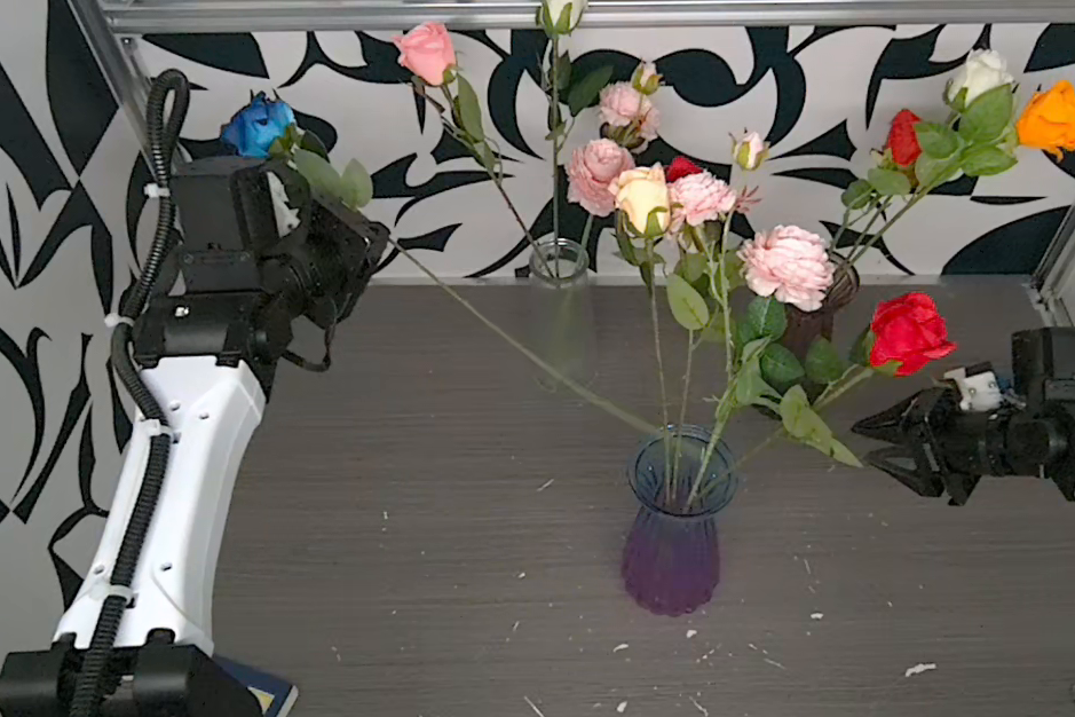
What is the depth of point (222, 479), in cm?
51.2
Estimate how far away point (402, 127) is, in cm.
110.0
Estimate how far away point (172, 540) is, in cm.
46.0
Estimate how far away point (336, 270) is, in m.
0.69
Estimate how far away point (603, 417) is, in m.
0.74
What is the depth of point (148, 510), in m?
0.46
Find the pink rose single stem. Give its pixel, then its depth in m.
(459, 104), 0.886 m
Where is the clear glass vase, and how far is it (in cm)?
(562, 307), 104.7 cm
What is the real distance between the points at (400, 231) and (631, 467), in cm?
60.2
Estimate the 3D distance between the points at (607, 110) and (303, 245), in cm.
39.4
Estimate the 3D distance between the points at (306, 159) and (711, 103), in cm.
51.5
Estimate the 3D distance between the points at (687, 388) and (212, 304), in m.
0.41
